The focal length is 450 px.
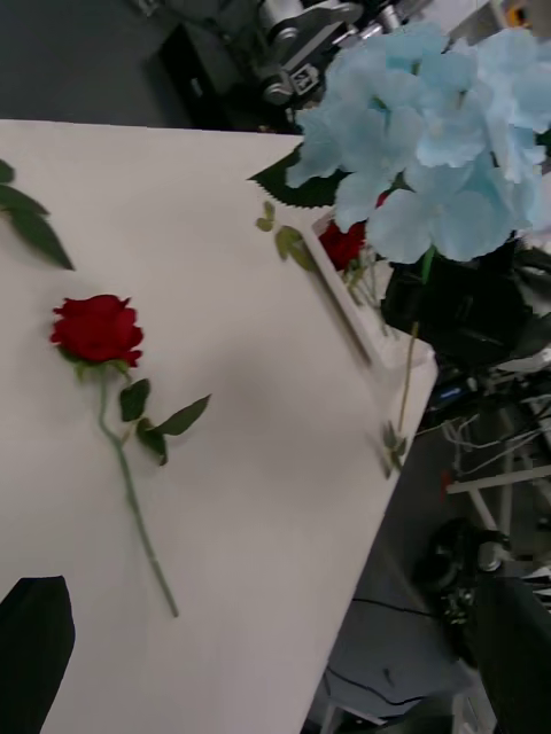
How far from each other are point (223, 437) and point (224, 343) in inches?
5.28

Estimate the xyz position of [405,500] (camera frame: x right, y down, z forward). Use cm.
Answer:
(72.9, 73.5, 246.8)

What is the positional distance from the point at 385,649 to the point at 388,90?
2.173 m

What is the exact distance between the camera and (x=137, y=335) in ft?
1.440

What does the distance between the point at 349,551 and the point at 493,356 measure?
452 millimetres

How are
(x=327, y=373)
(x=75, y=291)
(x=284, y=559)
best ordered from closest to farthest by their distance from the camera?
(x=75, y=291), (x=284, y=559), (x=327, y=373)

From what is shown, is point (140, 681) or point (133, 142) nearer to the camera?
point (140, 681)

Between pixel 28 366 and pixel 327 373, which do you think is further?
pixel 327 373

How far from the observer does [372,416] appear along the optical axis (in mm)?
876

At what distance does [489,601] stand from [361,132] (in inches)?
9.01

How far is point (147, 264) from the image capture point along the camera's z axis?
55.6 cm

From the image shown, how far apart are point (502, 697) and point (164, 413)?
1.451ft

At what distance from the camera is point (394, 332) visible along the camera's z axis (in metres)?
1.065

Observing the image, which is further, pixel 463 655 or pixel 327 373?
pixel 463 655

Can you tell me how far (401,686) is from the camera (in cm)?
188.0

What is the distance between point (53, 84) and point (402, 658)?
2676mm

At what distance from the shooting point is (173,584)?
436 millimetres

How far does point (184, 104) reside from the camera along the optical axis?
2140 mm

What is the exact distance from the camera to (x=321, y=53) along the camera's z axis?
1912 millimetres

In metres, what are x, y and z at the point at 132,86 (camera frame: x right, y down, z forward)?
(-0.601, -1.206, 1.910)

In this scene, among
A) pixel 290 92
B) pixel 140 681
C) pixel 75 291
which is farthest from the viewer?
pixel 290 92

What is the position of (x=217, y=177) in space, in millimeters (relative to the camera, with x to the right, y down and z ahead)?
(-92, -317, 747)

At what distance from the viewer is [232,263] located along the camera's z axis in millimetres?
695
